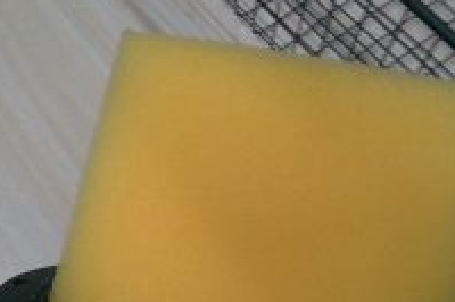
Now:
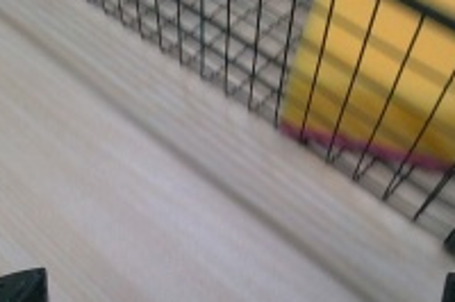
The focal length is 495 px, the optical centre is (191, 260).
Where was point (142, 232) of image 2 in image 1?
out of view
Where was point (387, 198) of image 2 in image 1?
out of view
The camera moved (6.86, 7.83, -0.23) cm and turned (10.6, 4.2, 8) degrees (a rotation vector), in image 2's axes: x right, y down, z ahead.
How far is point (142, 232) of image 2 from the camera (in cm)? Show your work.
In image 1: out of view, so can't triangulate
Estimated depth: about 18.6 cm
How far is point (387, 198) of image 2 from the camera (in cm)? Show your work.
In image 1: out of view, so can't triangulate
Estimated depth: about 18.8 cm
